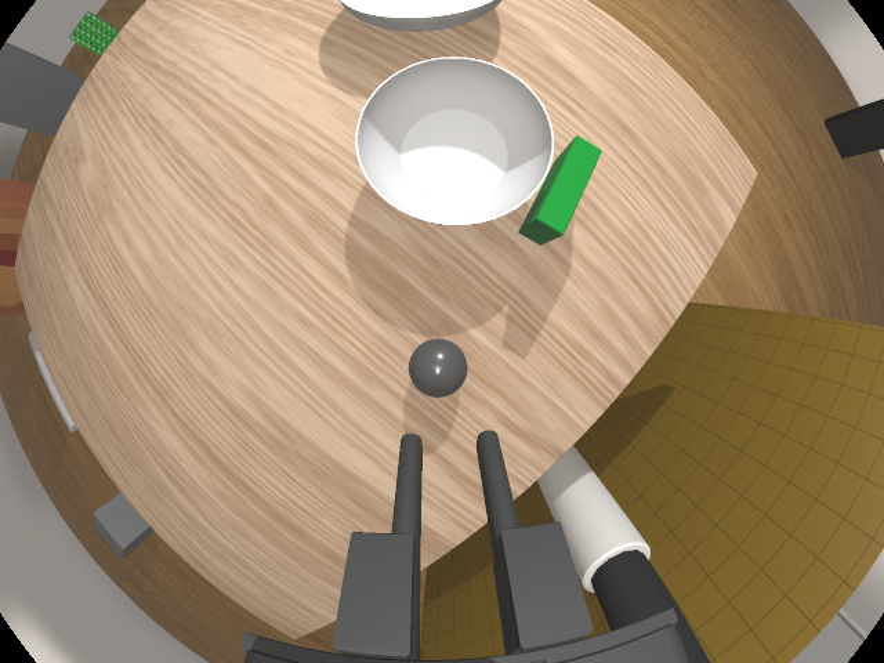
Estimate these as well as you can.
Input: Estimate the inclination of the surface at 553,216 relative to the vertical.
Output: 90 degrees
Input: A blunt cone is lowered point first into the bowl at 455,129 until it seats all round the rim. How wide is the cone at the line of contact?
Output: 13.3 centimeters
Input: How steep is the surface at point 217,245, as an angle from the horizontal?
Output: 0 degrees
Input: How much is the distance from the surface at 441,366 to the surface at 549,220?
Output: 11.7 centimeters
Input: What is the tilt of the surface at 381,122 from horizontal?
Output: 59 degrees
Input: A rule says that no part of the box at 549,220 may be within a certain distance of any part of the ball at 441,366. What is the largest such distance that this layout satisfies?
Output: 9.8 centimeters
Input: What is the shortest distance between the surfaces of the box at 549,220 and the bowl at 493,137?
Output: 0.5 centimeters
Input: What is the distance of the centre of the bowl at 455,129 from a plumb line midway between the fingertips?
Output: 17.9 centimeters
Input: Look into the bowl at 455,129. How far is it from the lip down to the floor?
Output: 4.1 centimeters
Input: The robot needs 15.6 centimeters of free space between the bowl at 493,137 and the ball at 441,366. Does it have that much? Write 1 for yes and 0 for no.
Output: 0
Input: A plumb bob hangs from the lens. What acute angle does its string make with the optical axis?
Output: 8 degrees
